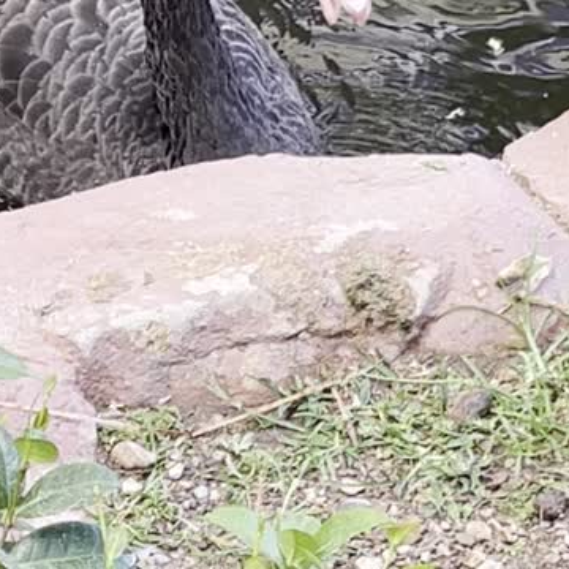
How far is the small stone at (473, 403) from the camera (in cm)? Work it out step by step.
Opposite edges: (448, 414), (493, 396)
Real size ≈ 4.9 cm
Apparent size = sqrt((493 - 448)^2 + (414 - 396)^2) = 48 px
Focal length ≈ 1930 px
Distance from the camera = focal length * real size / apparent size = 1930 * 4.9 / 48 = 197.0 cm
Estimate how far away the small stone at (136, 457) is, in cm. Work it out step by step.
Opposite edges: (110, 449), (155, 464)
Real size ≈ 4.5 cm
Apparent size = sqrt((155 - 110)^2 + (464 - 449)^2) = 47 px
Distance from the camera = focal length * real size / apparent size = 1930 * 4.5 / 47 = 184.8 cm
